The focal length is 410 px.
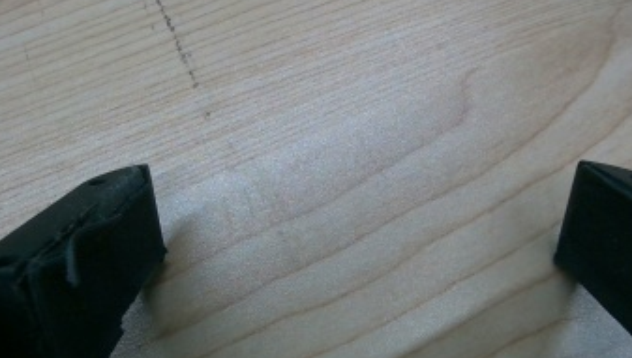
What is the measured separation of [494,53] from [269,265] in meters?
0.091

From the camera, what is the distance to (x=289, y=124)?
0.114 metres

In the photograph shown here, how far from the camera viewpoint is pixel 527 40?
0.124 metres

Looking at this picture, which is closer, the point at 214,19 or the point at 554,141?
the point at 554,141

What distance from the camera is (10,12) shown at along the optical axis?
0.135 metres

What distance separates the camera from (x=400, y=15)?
129mm

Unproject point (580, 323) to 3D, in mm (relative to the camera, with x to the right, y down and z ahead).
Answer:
(61, 33, 90)

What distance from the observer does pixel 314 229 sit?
10.2 centimetres

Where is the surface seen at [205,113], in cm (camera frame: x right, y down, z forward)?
(-3.1, -1.9, 11.7)

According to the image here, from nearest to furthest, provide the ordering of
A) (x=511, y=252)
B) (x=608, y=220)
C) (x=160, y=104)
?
1. (x=608, y=220)
2. (x=511, y=252)
3. (x=160, y=104)

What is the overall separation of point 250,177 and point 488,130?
67mm

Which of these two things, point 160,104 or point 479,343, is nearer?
point 479,343

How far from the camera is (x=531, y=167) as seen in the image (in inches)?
4.19

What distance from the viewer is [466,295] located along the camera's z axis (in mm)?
94

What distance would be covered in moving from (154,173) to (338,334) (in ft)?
0.208

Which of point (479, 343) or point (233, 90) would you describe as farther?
point (233, 90)

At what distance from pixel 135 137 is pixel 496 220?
0.099 metres

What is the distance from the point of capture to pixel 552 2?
5.11 inches

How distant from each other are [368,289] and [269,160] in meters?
0.043

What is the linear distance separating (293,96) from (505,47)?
2.63 inches

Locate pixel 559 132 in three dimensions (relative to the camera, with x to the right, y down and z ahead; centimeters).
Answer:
(6.8, -1.3, 11.0)

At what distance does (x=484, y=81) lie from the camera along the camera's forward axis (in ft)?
0.388

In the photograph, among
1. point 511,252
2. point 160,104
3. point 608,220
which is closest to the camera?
point 608,220
